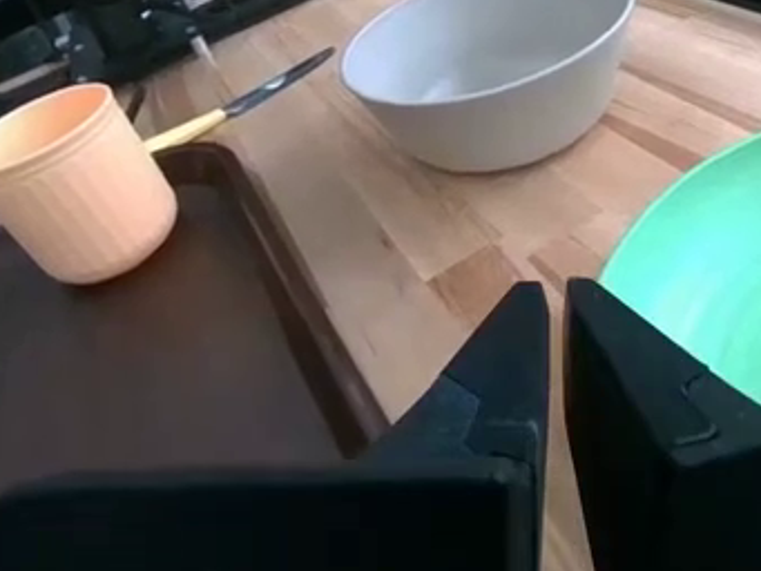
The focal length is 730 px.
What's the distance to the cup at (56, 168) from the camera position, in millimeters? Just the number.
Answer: 367
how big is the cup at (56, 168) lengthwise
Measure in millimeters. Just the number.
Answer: 115
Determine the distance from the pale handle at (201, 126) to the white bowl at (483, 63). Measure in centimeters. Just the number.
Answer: 22.5
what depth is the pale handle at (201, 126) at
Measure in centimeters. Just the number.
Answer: 54.8
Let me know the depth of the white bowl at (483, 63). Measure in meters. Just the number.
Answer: 0.484
